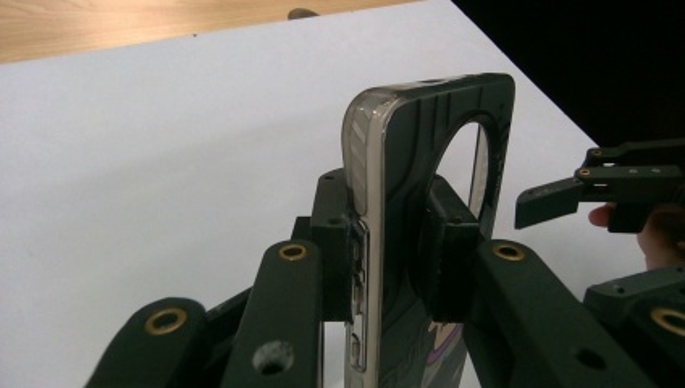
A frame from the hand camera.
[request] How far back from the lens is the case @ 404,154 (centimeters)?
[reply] 7.9 cm
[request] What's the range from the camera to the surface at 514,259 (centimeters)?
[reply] 7.1 cm
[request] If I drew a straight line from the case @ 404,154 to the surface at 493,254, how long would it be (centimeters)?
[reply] 2.8 cm
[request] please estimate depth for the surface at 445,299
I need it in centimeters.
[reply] 8.3 cm
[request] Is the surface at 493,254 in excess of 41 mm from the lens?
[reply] Yes
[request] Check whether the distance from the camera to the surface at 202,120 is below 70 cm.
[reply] Yes
